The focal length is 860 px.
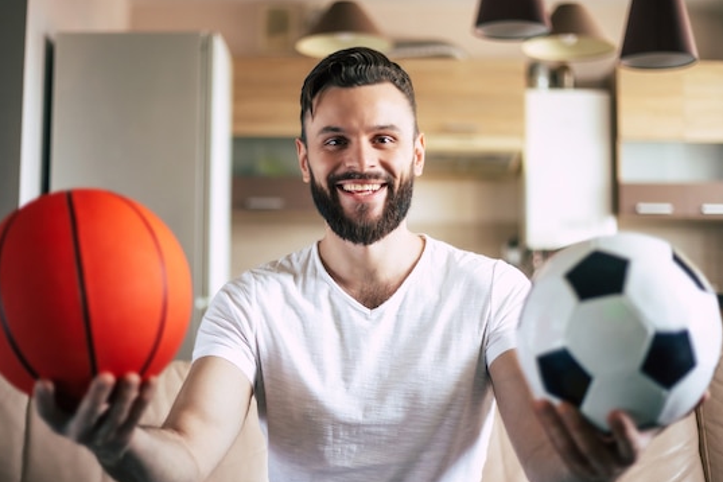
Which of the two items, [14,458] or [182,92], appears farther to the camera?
[182,92]

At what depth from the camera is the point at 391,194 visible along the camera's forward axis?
5.15 ft

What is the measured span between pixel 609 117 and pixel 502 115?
73 cm

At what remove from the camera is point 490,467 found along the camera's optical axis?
1718 mm

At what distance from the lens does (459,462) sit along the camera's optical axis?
1.44 m

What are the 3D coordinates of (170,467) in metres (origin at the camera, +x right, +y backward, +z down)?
(-0.25, -1.09, 0.29)

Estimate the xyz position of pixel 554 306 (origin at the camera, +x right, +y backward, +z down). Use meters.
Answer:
(0.22, -1.00, 0.08)

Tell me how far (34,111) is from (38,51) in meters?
0.28

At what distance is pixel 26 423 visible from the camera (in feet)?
5.60

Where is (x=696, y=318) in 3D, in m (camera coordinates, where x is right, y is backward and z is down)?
(0.38, -0.96, 0.09)

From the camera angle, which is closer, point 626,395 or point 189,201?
point 626,395

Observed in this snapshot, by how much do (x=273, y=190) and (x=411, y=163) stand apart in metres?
3.65

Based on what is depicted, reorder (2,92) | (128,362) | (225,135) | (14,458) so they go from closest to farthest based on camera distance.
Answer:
1. (128,362)
2. (14,458)
3. (2,92)
4. (225,135)

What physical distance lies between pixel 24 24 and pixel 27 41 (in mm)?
69

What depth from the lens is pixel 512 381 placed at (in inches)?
54.2

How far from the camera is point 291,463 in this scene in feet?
4.78

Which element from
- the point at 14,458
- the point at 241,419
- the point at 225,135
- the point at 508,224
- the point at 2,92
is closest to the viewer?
the point at 241,419

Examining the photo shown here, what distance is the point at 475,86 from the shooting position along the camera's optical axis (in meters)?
5.24

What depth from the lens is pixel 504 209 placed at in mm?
5614

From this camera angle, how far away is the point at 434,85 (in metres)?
5.25

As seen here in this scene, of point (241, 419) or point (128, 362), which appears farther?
point (241, 419)

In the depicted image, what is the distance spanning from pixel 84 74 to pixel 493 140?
242 centimetres

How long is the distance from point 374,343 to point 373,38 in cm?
305
